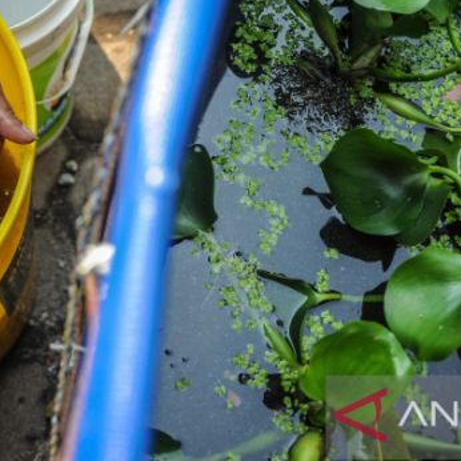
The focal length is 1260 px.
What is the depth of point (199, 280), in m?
1.297
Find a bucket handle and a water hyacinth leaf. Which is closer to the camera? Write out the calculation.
Bucket handle: pixel (75, 51), depth ≈ 150.5 cm
Water hyacinth leaf: pixel (376, 183), depth ≈ 127.9 cm
Compare the depths: 127.9 < 150.5
Closer to the camera: water hyacinth leaf
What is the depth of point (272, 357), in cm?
126.0
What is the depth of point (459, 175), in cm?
130.4
